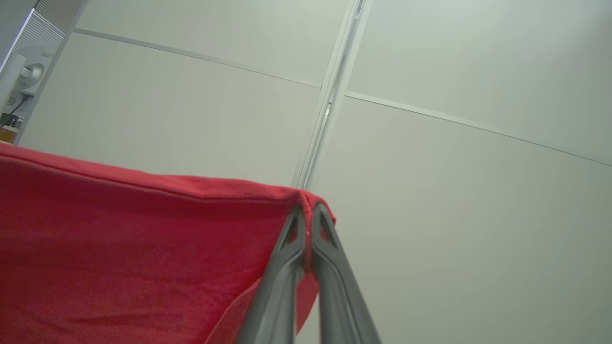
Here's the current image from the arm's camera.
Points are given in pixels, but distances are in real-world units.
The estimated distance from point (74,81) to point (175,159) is 531 millimetres.
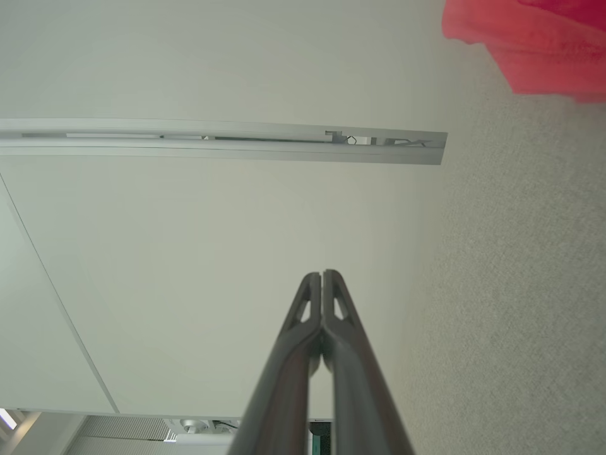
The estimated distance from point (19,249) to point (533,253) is 1107 millimetres.
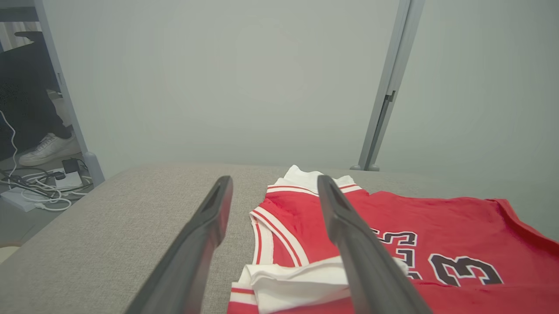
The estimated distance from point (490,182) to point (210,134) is 774 millimetres.
